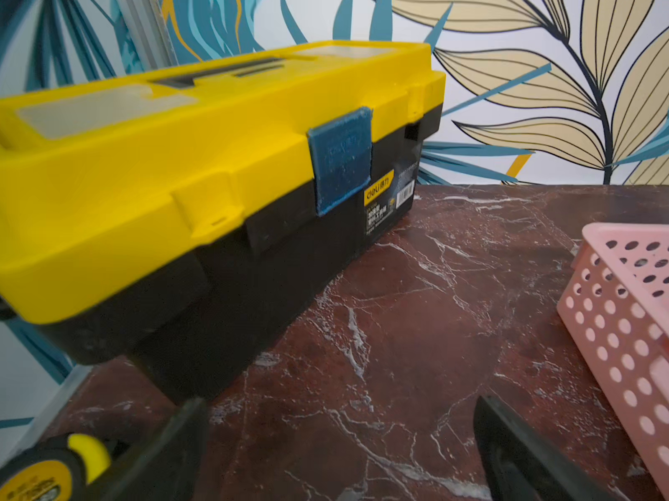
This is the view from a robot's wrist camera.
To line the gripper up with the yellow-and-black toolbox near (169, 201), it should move 0.074 m left and 0.051 m up.
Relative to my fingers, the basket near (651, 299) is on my right.
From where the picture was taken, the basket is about 0.161 m away.
